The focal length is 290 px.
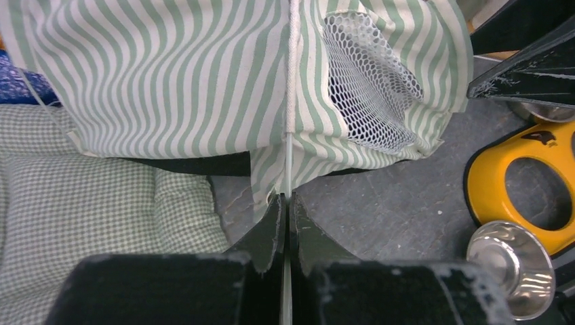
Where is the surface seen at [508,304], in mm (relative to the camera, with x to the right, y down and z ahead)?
(324, 212, 433)

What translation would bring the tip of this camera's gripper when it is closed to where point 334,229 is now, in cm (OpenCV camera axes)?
(6.7, 8.5, 30.4)

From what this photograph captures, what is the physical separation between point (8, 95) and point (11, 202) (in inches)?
6.99

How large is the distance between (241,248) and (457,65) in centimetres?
23.7

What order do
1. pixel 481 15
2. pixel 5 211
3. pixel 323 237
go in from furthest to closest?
1. pixel 481 15
2. pixel 5 211
3. pixel 323 237

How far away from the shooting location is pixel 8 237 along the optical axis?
0.339 metres

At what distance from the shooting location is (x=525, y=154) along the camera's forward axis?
50.5 centimetres

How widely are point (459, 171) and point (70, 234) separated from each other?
0.595m

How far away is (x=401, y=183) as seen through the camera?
498mm

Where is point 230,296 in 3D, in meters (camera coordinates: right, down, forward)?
(-0.007, 0.014, 0.031)

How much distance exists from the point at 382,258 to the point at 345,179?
13.5 cm

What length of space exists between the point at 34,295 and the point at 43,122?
223 millimetres

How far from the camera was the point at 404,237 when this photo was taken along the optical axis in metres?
0.466

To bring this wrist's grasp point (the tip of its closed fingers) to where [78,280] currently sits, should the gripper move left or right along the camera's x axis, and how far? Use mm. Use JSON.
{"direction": "left", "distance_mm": 22}

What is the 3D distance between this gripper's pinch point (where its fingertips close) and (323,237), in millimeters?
61

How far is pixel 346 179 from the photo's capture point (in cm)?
48.4

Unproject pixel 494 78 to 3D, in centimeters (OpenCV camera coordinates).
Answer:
(15.9, -6.6, 22.7)

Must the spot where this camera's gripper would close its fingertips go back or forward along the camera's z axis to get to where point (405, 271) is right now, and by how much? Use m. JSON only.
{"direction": "back", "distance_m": 0.117}

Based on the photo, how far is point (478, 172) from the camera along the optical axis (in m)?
0.509

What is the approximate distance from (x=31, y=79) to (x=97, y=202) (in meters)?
0.225

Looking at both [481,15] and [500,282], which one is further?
[481,15]

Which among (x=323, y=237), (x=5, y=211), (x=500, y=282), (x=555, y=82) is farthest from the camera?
(x=500, y=282)

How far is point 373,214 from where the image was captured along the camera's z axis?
1.545 ft

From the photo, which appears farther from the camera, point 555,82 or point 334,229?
point 334,229

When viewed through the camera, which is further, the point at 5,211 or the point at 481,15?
the point at 481,15

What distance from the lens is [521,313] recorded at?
41.6cm

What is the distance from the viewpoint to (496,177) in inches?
18.98
